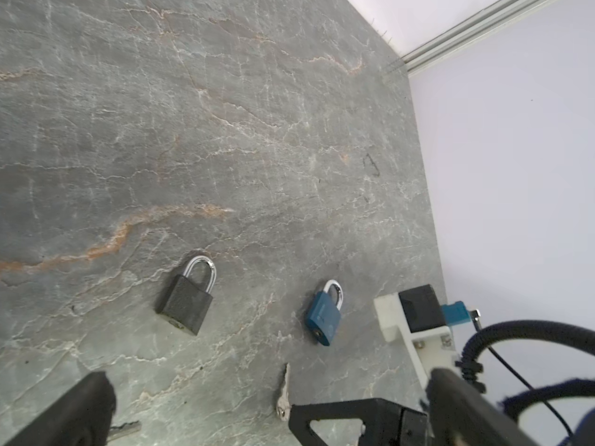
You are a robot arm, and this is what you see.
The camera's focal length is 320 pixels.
<question>For the silver shackle at column 199, row 258 to be deleted by the crop, which half of the frame should be trimmed off, left or right?</question>
<answer>Left.</answer>
<question>If the camera swivels sideways, in which direction, right or left, is the silver shackle at column 199, row 258 lost before it is ever centred?</question>
<answer>Right.</answer>
<question>Suppose the gripper grabbed at its current spot and missed the small black padlock at column 183, row 309; from the camera's view, was the small black padlock at column 183, row 309 to the left or right of the miss?</question>
<answer>Left.</answer>
<question>To close the gap between the small black padlock at column 183, row 309 and the blue padlock at column 324, row 315 by moving only the small black padlock at column 183, row 309, which way should the arm slide it in the image, right or left?</question>
<answer>Right.</answer>
<question>When laying out callouts, which side of the blue padlock at column 324, row 315, left or right, is farther from the gripper?</question>
<answer>Right.</answer>
<question>Of the statements the small black padlock at column 183, row 309 is nearer or the blue padlock at column 324, row 315 is nearer, regarding closeness to the lens, which one holds?</question>
<answer>The small black padlock is nearer.</answer>
